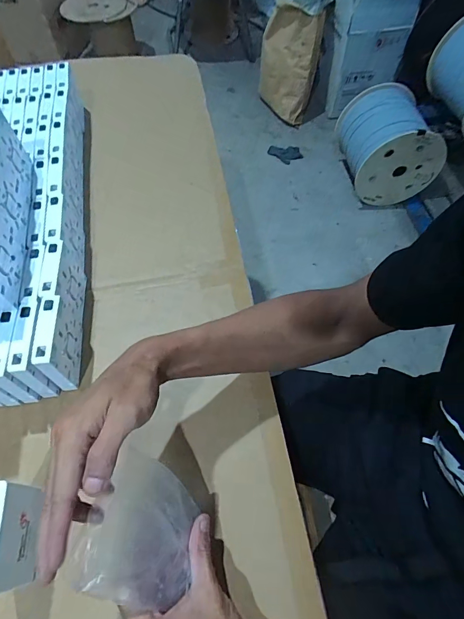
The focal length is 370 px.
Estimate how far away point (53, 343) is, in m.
0.44
